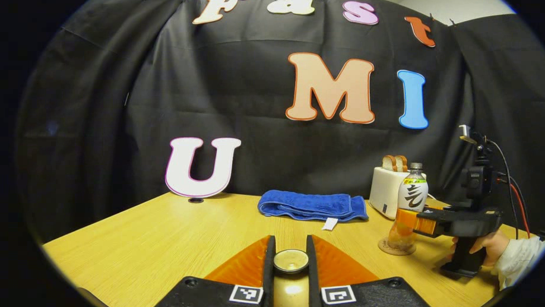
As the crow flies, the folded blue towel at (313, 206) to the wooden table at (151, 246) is 45 cm.
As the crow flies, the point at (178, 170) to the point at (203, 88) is 40 cm.
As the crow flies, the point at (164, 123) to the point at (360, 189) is 88 cm.
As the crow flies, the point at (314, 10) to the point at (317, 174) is 85 cm.
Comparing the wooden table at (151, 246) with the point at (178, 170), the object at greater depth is the point at (178, 170).
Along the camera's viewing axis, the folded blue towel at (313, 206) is 54 cm out.
